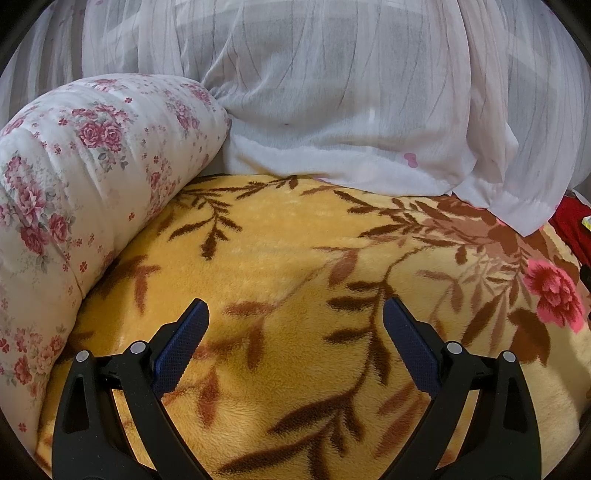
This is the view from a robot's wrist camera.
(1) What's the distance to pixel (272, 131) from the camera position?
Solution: ~44.2 cm
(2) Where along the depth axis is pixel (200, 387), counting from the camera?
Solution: ~13.3 cm
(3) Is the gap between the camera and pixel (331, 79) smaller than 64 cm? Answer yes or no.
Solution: Yes
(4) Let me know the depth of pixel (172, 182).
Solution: ~29.4 cm
